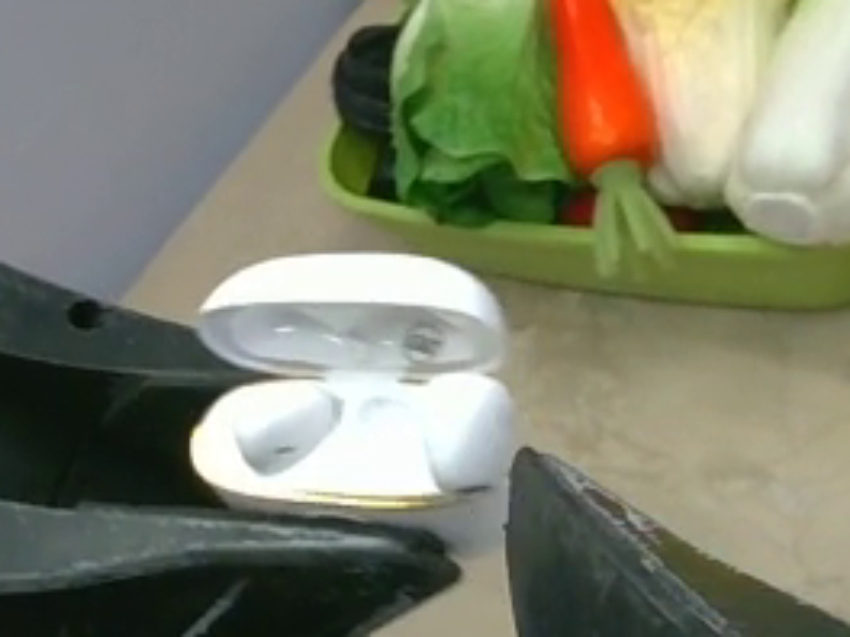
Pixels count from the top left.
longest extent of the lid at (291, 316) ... 0.050 m
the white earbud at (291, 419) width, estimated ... 0.016 m
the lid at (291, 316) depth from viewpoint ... 0.208 m
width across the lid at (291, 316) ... 0.019 m
